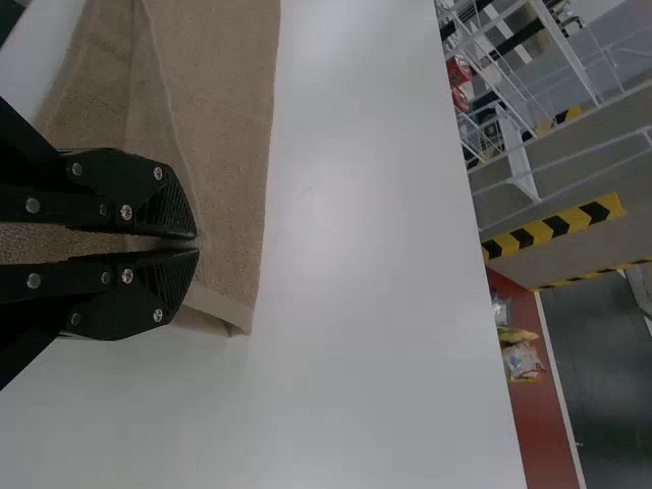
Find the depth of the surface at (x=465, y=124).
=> Approximately 236.0 cm
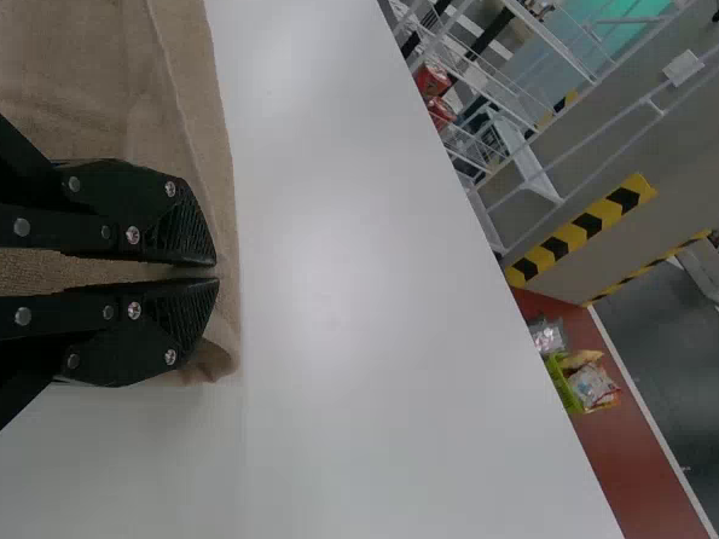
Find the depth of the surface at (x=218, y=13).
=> Approximately 56.4 cm
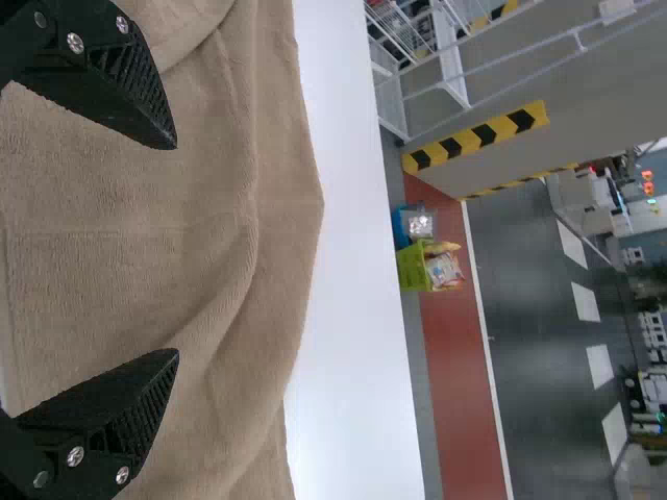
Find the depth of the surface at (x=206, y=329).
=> Approximately 28.4 cm
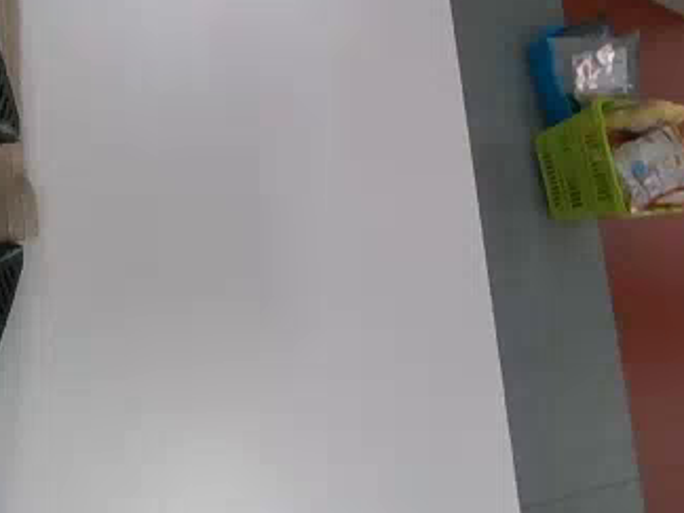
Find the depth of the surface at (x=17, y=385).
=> Approximately 19.7 cm
